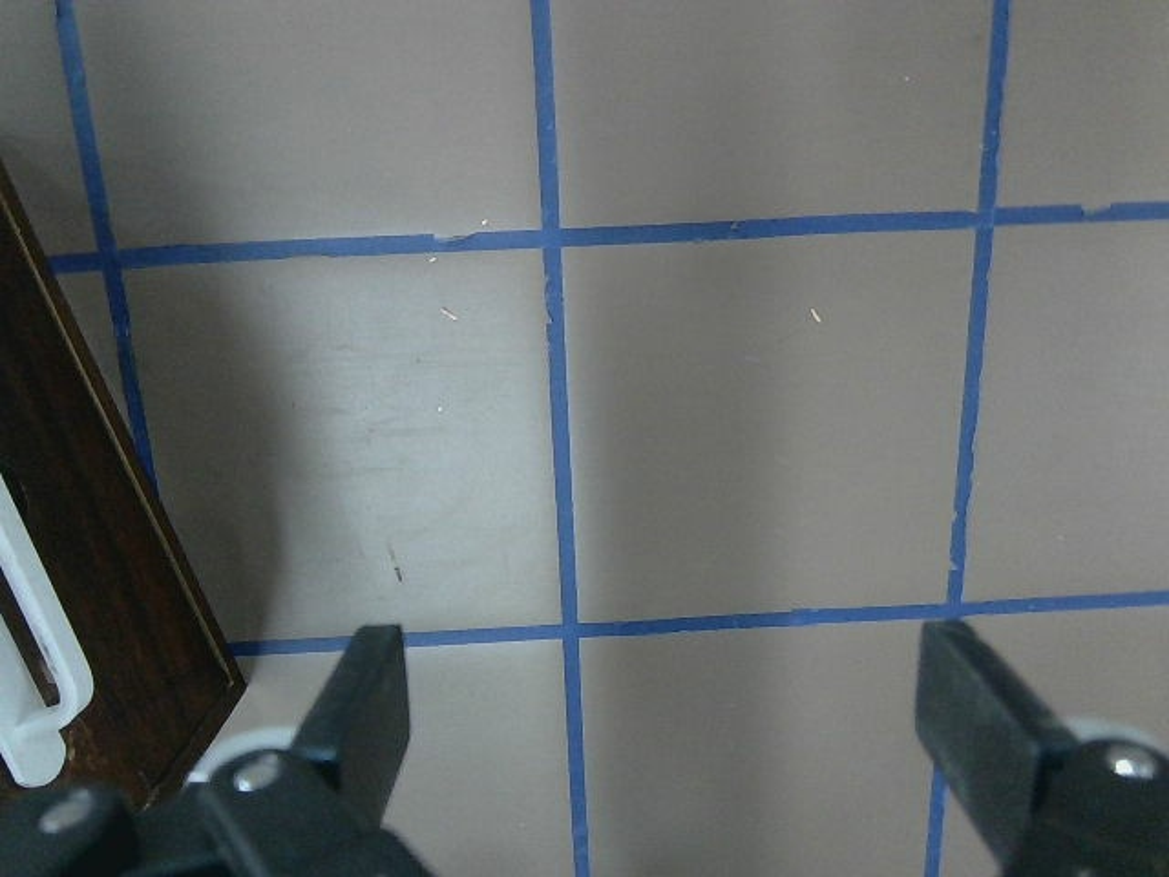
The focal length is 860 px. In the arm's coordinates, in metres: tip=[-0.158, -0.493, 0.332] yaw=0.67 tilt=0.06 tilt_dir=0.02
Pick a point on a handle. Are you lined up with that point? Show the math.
Handle: at (30, 726)
Spot straight below the gripper: (603, 363)
Offset right in the image ~ -0.241 m
Offset up in the image ~ -0.117 m
Image right, in the arm's axes = (cos(yaw), sin(yaw)) = (cos(0.67), sin(0.67)) = (0.784, 0.621)
Image up, in the arm's axes = (-sin(yaw), cos(yaw)) = (-0.621, 0.784)
Move = offset right * image right + offset up * image up = -0.241 * (0.784, 0.621) + (-0.117) * (-0.621, 0.784) = (-0.116, -0.241) m
Goal = tip + move = (-0.158, -0.493) + (-0.116, -0.241) = (-0.274, -0.734) m
Distance to move = sqrt((-0.116)**2 + (-0.241)**2) = 0.267 m
Lined up (within 0.02 m)? 0.267 >= 0.02, so no
